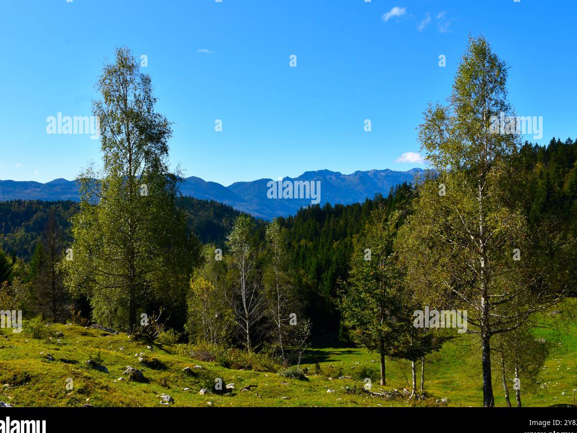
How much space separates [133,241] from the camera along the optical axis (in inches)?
960

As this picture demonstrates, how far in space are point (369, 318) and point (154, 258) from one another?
2059 cm

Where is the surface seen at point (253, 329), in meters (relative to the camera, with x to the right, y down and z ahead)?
(-6.99, 22.37, 69.97)

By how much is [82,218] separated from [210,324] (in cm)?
2699

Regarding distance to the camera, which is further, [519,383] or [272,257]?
[272,257]

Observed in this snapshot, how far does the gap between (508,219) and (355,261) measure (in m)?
19.5

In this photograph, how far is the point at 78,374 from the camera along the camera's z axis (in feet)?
38.2

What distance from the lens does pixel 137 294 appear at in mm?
26008

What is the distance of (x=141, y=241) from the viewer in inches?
963

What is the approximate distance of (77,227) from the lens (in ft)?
79.6

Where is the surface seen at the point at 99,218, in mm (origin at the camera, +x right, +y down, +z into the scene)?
(-12844, 170, 24039)

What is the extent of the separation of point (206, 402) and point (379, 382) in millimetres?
29604

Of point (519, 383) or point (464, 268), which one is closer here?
point (464, 268)

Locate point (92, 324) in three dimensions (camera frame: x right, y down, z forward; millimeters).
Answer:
(-18149, 9973, 32850)

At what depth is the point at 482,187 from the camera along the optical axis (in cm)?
1947

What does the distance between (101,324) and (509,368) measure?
38.9 metres

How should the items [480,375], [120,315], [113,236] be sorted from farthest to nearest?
[480,375] > [120,315] > [113,236]

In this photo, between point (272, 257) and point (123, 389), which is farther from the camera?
point (272, 257)

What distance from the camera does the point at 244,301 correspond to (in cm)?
4367

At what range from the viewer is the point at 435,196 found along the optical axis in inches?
797

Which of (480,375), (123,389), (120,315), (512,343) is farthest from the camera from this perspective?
(480,375)

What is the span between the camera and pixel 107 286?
81.3 feet
